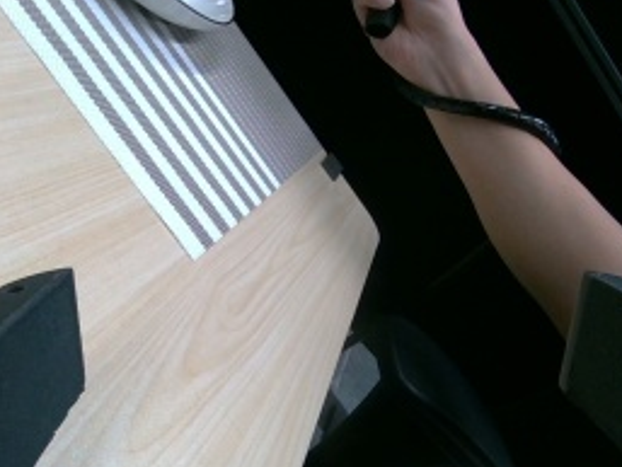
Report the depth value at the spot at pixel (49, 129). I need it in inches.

8.2in.

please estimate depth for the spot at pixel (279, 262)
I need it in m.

0.314m.

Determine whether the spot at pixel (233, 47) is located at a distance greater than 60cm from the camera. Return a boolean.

False

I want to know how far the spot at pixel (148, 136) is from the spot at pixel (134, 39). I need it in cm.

8.2cm.

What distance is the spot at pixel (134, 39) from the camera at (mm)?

311mm.

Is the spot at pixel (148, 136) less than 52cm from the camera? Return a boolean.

True

